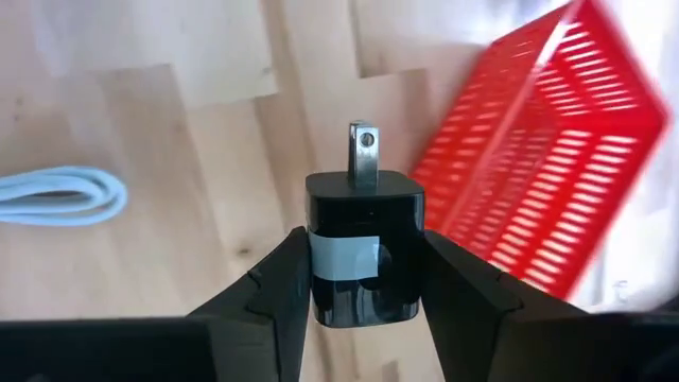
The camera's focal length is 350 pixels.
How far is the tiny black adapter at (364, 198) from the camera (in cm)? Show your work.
True size ≈ 5.6 cm
Opposite edges: (362, 121), (369, 323)
Size in the image = √((369 - 362)² + (323 - 121)²) = 202 px
Distance = focal length · true size / size in the image = 350 · 5.6 / 202 = 9.7 cm
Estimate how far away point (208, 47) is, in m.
0.153
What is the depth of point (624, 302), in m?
0.340
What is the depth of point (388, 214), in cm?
9.0
